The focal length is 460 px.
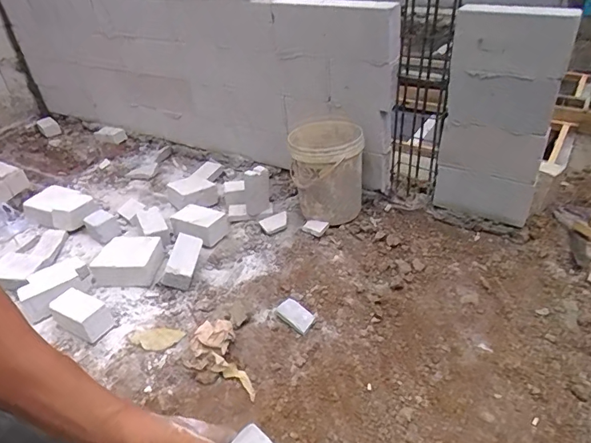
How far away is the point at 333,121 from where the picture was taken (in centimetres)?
179.6

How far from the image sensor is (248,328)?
1456 mm

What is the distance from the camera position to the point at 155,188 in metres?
2.172

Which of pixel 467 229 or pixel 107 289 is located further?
pixel 467 229

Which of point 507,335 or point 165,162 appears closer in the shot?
point 507,335

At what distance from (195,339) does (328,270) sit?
0.522 meters

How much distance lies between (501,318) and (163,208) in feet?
4.556

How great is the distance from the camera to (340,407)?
1221 mm

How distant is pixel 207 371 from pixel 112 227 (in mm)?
796

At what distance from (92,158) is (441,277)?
1.844 m

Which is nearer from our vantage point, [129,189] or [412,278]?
[412,278]

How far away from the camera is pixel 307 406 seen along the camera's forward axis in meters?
1.237

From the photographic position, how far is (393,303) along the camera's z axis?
152.2cm

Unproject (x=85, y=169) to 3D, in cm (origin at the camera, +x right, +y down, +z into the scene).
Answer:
(-106.9, -26.3, 232.8)

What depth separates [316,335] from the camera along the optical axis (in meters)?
1.432

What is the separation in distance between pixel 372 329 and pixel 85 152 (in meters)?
1.848

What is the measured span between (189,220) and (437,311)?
3.177 ft

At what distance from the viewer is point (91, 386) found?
0.406m

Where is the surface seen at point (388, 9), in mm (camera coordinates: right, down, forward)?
(283, -647, 1398)

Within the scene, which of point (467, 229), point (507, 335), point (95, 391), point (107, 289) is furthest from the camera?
point (467, 229)

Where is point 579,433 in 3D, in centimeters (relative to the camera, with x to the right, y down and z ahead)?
(71.1, 52.9, 114.3)

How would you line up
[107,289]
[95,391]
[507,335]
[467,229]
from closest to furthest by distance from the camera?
1. [95,391]
2. [507,335]
3. [107,289]
4. [467,229]

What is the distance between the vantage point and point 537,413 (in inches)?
46.26
